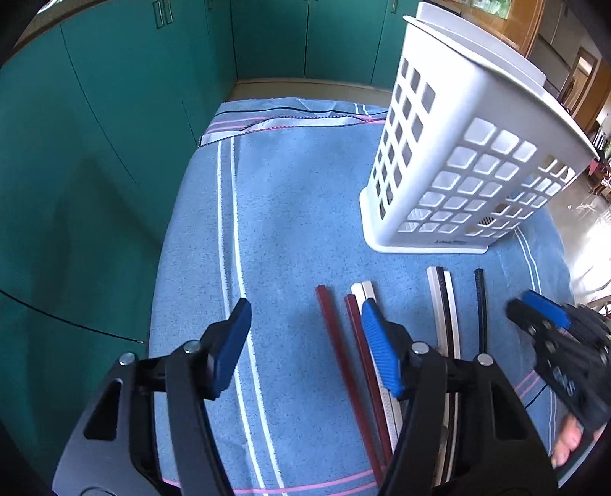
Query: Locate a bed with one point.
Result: No bed visible.
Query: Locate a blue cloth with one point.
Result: 298,213
